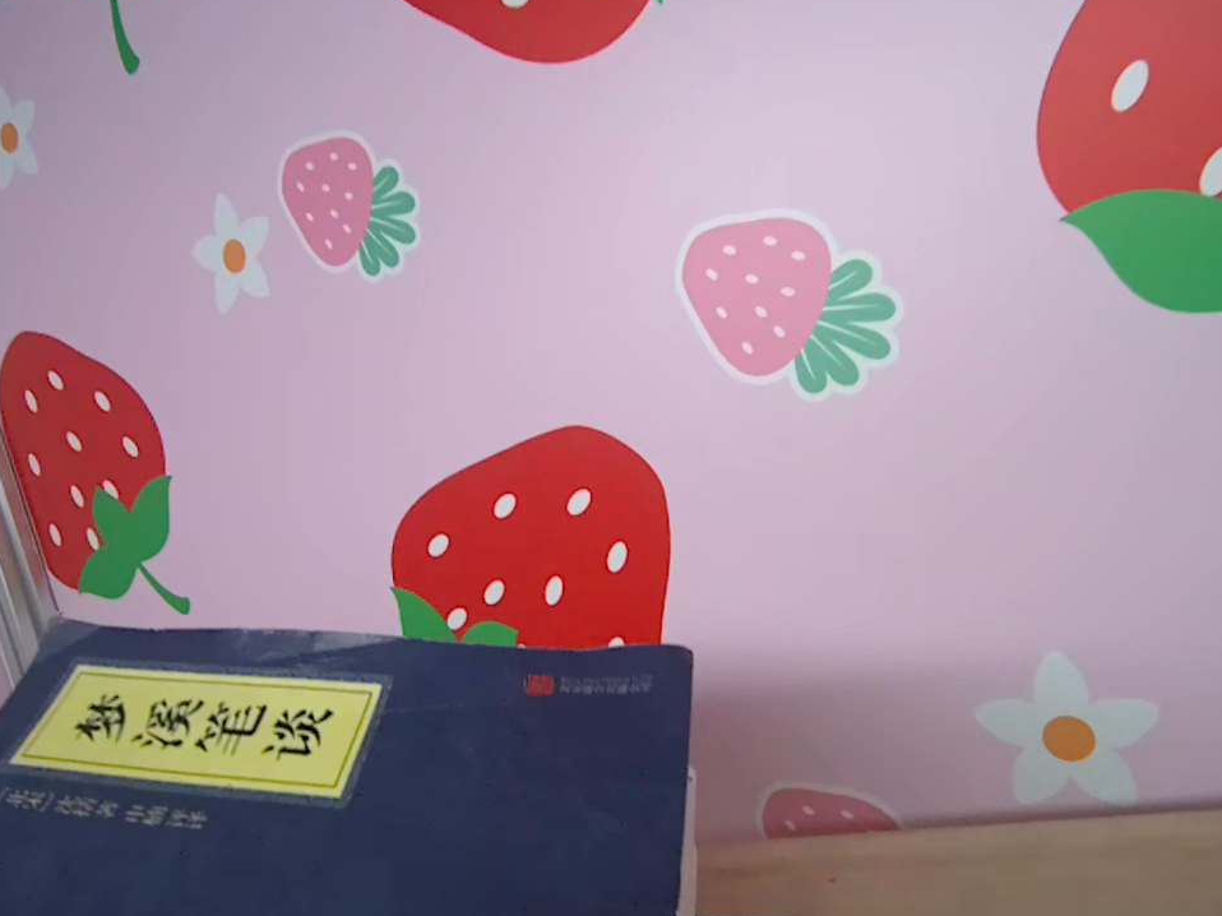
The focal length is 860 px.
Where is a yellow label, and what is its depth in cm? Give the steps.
Location: (160, 727)
Edges: (194, 786), (200, 674)
Size in the image = √((200 − 194)² + (786 − 674)²) = 112 px
Actual size ≈ 2.9 cm
Distance from the camera = focal length × actual size ÷ size in the image = 860 × 2.9 ÷ 112 = 22.3 cm
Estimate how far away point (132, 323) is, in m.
0.568
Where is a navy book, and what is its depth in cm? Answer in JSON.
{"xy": [398, 823], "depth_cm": 18.8}
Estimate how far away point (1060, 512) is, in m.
0.339
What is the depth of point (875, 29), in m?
0.339
